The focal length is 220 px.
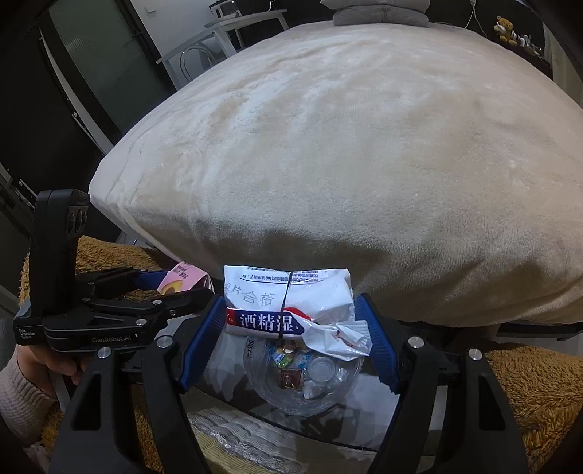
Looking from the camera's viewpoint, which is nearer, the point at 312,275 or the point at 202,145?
the point at 312,275

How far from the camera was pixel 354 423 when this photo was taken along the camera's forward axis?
1.268ft

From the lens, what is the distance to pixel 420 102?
158mm

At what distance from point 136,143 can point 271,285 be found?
39.8cm

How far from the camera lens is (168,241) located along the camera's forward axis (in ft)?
0.936

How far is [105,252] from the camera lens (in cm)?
28.3

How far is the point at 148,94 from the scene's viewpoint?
1071 millimetres

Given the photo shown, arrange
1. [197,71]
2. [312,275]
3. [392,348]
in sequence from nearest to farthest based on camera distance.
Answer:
[392,348], [312,275], [197,71]

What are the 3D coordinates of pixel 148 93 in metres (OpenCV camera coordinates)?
(-0.969, -1.029, 1.067)

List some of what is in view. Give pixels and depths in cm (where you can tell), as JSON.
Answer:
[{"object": "pink wrapper", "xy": [183, 279], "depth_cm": 17.8}, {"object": "crumpled white wet-wipe packet", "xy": [287, 298], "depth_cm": 10.6}, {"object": "glass bowl", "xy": [306, 379]}, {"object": "dark glass table", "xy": [226, 382]}]

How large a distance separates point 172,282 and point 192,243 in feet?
0.276

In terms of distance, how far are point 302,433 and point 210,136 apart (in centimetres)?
63.9

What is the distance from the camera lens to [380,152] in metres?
0.157

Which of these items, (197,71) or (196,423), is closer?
(196,423)

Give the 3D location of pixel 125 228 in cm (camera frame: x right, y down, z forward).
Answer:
(-30.9, -2.7, 34.2)

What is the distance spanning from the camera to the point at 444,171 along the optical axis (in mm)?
131

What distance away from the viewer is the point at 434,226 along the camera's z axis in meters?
0.129

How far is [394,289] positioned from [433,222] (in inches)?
2.68
